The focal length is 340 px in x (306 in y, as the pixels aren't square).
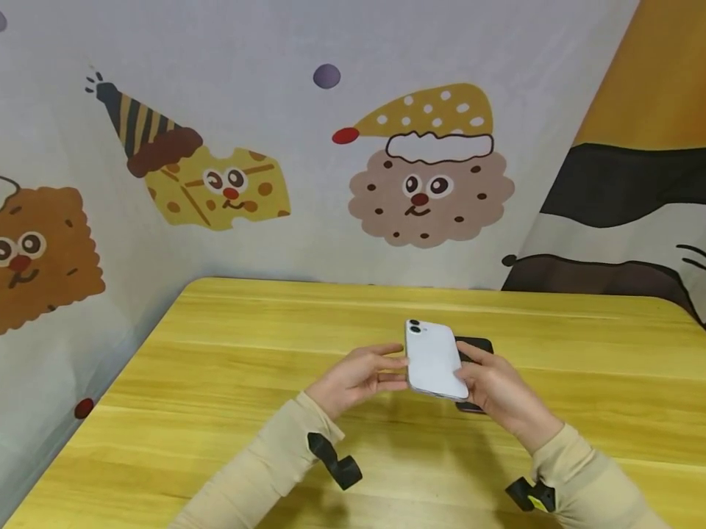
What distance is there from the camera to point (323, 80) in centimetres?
47.4

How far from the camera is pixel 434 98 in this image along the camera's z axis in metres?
0.483

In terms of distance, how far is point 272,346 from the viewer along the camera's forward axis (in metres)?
0.604

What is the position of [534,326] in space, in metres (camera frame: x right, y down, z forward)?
(0.331, 0.125, 0.647)

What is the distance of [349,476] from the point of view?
350mm

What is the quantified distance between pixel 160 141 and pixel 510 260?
2.243 feet

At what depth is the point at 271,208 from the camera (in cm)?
65.3

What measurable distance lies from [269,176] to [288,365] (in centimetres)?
36.4

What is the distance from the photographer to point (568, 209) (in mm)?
629

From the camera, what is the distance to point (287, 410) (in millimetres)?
372

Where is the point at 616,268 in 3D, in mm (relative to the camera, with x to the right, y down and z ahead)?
(529, 9, 719)

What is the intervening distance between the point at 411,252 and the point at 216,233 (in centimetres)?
40.5

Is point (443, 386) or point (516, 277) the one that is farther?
point (516, 277)

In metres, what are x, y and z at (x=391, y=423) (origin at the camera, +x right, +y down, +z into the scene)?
(0.054, 0.253, 0.497)

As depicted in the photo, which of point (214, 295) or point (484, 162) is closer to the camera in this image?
point (484, 162)

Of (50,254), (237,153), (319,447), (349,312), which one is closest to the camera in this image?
(319,447)

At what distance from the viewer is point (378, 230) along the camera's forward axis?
64.9 centimetres

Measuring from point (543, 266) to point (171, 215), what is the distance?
754mm

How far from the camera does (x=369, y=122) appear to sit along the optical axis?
0.510 m

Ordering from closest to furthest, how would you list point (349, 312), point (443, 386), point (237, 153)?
1. point (443, 386)
2. point (237, 153)
3. point (349, 312)

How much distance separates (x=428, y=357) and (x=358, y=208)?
30.9 cm

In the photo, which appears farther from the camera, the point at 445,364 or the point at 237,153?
the point at 237,153

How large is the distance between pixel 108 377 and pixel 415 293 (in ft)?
1.983
